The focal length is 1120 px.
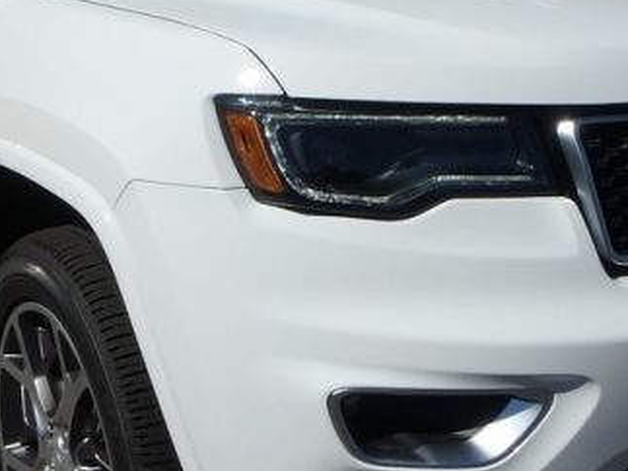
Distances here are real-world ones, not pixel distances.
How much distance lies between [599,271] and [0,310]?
117 centimetres

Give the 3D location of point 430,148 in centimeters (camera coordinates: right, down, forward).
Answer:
(17, -13, 162)

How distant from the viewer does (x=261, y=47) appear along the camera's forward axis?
5.44ft

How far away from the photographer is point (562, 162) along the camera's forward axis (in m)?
1.63

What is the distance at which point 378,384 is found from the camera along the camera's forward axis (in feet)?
4.98

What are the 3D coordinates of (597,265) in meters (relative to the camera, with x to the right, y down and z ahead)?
(0.41, 0.04, 1.60)

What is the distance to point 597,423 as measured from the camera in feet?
5.09

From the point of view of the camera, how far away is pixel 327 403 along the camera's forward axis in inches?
60.1

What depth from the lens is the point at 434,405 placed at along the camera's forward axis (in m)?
1.56

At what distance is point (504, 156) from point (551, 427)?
1.27 ft

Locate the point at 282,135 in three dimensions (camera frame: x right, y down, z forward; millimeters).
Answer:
(-44, -145, 1598)

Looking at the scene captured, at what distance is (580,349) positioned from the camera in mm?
1531

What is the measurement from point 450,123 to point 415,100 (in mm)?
62

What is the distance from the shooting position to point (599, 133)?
1658mm

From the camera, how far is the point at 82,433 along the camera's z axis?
208cm

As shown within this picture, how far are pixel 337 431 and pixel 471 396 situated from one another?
0.62 feet

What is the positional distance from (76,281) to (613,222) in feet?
2.88

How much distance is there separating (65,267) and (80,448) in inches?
14.7
